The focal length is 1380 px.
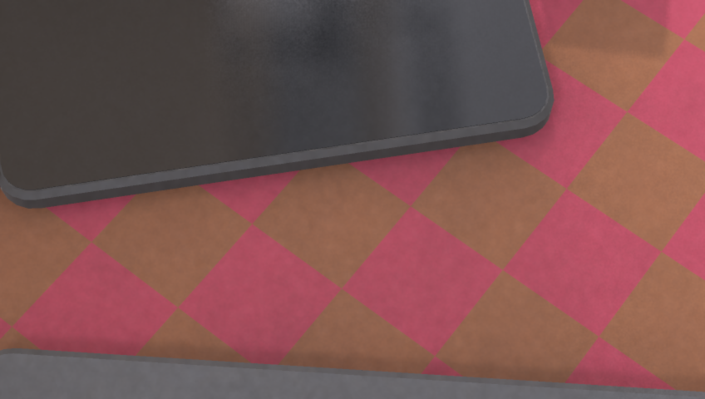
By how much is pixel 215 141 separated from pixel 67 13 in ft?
0.18

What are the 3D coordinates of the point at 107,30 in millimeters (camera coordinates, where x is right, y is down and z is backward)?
(-64, -44, -362)

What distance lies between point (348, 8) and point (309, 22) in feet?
0.04

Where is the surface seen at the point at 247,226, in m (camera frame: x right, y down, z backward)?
(-0.026, 0.007, -0.347)

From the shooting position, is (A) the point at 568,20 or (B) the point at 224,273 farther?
(A) the point at 568,20

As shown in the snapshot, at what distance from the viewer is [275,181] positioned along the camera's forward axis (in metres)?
0.35

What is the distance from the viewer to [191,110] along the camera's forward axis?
352 millimetres

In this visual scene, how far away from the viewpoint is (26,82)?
355mm

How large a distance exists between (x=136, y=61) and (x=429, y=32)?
0.251ft

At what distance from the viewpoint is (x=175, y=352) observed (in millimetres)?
332

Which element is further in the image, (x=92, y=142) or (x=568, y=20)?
(x=568, y=20)

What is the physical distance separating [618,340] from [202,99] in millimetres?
120

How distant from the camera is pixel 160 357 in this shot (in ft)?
1.09

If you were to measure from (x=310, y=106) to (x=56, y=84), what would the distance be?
0.215 feet

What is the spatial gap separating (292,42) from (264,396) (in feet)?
0.32

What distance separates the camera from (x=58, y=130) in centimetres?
34.9

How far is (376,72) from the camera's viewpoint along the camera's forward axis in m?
0.36

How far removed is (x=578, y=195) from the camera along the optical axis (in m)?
0.35

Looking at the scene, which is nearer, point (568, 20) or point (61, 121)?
point (61, 121)

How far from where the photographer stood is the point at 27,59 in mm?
358

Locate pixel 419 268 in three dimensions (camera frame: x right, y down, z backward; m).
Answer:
(0.017, 0.017, -0.343)
